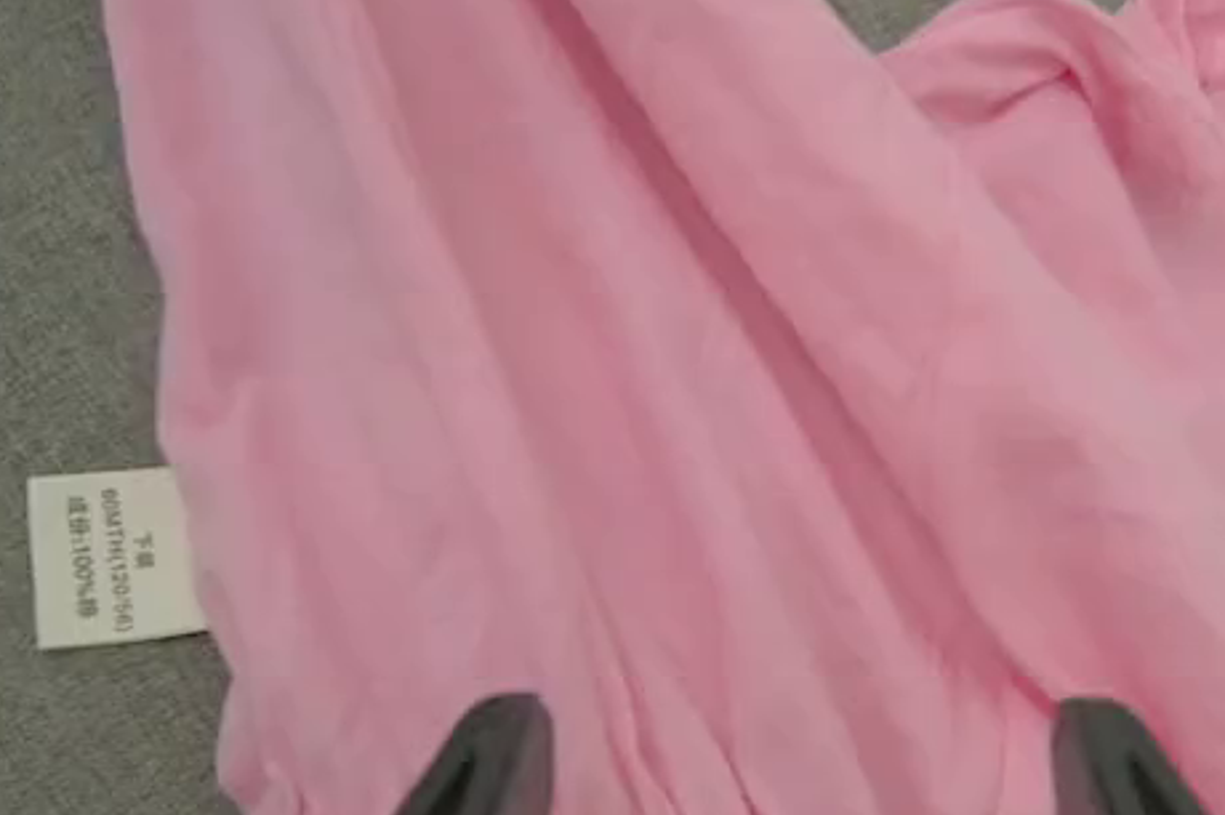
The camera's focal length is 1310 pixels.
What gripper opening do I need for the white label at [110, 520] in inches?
0.9 inches
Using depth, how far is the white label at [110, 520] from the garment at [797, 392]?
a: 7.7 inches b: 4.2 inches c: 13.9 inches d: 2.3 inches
b
